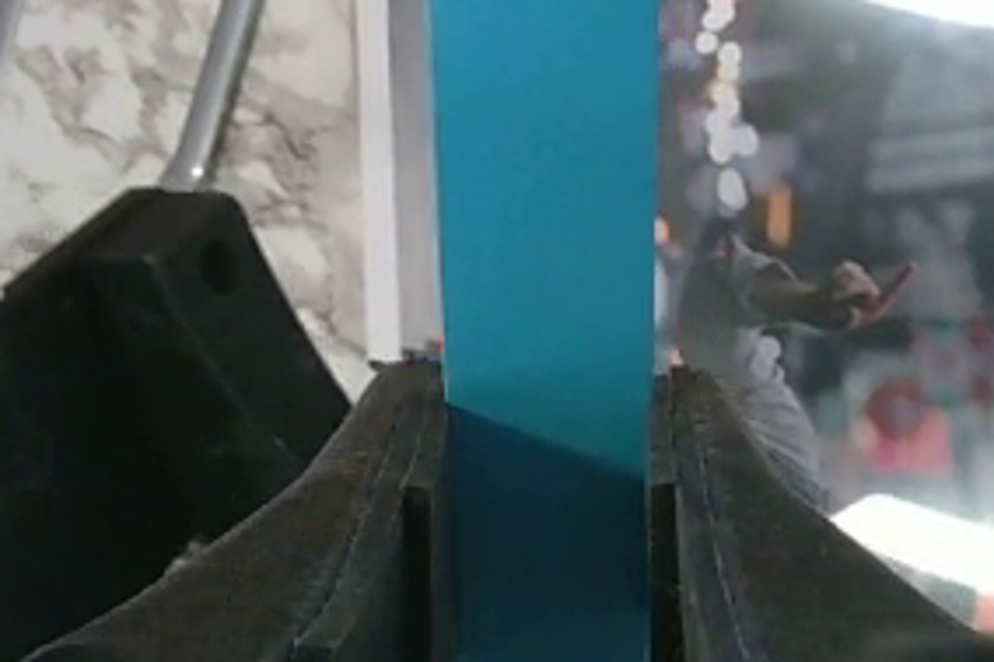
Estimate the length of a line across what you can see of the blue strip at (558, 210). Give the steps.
Actual span ≈ 1.9 cm
Edge pixels: (442, 210), (652, 210)
Span in the image = 652 - 442 = 210 px
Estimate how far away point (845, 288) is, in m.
0.419
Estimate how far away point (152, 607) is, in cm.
8.4
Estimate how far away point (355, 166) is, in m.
0.531
